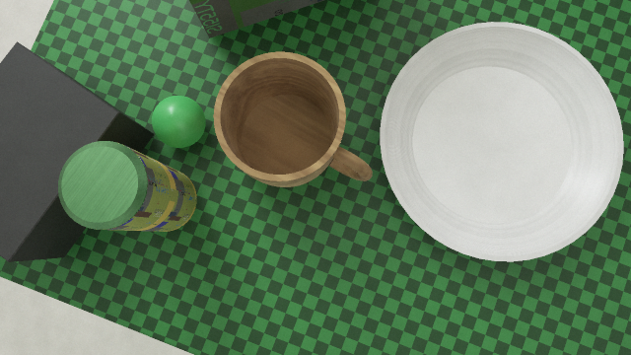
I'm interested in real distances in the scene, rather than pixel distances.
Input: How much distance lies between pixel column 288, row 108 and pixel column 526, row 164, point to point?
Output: about 209 mm
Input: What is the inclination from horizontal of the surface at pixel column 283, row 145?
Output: about 0°
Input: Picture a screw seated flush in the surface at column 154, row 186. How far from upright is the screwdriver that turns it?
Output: about 90°
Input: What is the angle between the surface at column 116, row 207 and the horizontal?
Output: about 0°
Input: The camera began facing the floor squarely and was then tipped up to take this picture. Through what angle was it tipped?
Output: about 7°
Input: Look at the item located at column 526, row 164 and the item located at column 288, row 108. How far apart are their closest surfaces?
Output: about 16 mm
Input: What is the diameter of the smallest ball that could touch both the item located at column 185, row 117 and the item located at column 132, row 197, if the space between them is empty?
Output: about 17 mm
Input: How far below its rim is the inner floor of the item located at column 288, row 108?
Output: about 80 mm
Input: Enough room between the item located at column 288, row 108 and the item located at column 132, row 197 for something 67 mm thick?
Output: no
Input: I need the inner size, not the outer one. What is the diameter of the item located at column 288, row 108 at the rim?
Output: about 83 mm
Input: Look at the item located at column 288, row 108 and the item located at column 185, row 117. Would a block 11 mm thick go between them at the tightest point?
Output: yes
